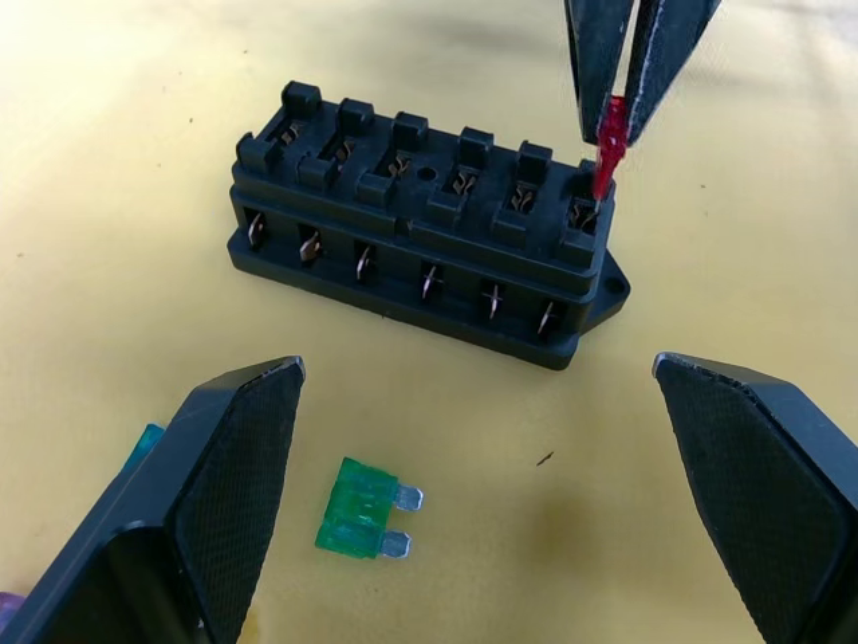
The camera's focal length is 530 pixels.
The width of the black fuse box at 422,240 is 5.1 centimetres.
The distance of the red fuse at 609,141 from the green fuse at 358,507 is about 8.8 centimetres.
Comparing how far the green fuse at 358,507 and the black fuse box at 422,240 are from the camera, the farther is the black fuse box.
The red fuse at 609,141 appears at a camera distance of 10.2 centimetres.
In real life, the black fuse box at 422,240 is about 10.5 centimetres long.
